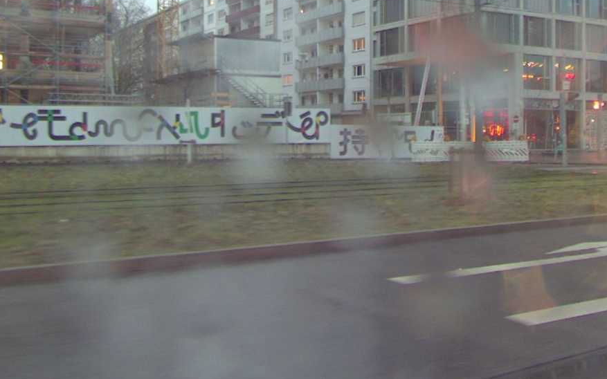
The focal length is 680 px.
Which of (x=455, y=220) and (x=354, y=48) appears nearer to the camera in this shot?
(x=455, y=220)

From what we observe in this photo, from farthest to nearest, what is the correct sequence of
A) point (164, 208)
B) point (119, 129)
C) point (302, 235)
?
point (119, 129) > point (164, 208) > point (302, 235)

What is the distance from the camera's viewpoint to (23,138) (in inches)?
1359

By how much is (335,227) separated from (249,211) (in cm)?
355

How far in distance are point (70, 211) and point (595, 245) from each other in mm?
8301

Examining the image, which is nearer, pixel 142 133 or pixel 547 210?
pixel 547 210

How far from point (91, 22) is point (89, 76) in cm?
341

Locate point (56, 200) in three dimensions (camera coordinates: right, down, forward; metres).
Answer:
(-4.99, 0.20, 13.60)

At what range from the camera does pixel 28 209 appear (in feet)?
39.0

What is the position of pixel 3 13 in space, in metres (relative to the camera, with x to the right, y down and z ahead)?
(-18.05, -10.16, 39.40)

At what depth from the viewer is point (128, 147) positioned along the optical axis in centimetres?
3676

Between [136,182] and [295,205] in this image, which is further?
[136,182]

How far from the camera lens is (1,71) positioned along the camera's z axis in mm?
41161

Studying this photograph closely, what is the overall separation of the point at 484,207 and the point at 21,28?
1504 inches

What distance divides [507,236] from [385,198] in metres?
4.99

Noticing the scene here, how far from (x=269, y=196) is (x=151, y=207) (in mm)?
2746

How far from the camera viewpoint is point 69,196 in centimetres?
1440

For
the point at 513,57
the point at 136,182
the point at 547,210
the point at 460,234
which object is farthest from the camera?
the point at 513,57

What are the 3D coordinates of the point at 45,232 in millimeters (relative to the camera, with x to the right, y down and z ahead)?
(-3335, 525, 8722)

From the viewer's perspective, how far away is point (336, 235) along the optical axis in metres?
8.23

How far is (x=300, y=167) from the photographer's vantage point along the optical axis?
23740 mm

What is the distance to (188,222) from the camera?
9885mm

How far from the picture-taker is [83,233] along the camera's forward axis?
338 inches
